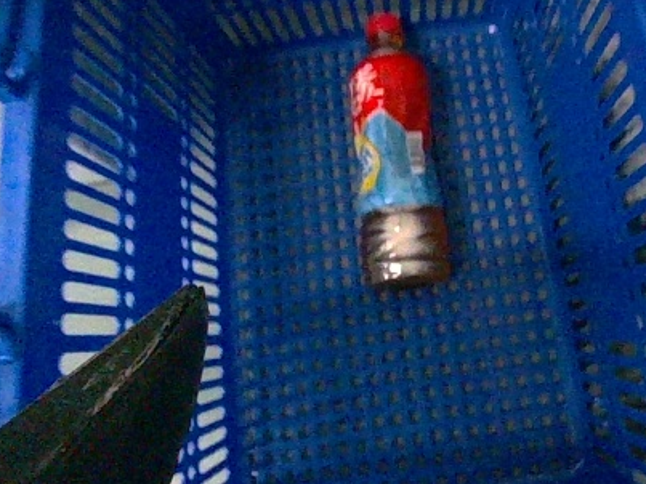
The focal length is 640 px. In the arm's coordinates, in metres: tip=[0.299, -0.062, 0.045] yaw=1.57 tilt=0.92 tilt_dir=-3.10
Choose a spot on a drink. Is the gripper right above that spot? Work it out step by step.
Drink: pixel (404, 239)
Going straight down, the gripper lands at: (442, 405)
Error right in the image ≈ -0.028 m
Error up in the image ≈ 0.111 m
Image right, in the arm's axes = (cos(yaw), sin(yaw)) = (cos(1.57), sin(1.57)) = (0.001, 1.000)
Image up, in the arm's axes = (-sin(yaw), cos(yaw)) = (-1.000, 0.001)
Move = error right * image right + error up * image up = -0.028 * (0.001, 1.000) + 0.111 * (-1.000, 0.001) = (-0.111, -0.028) m
Goal = tip + move = (0.299, -0.062) + (-0.111, -0.028) = (0.188, -0.090) m
Distance to move = sqrt((-0.111)^2 + (-0.028)^2) = 0.114 m
Lined up (within 0.02 m)? 0.114 >= 0.02, so no
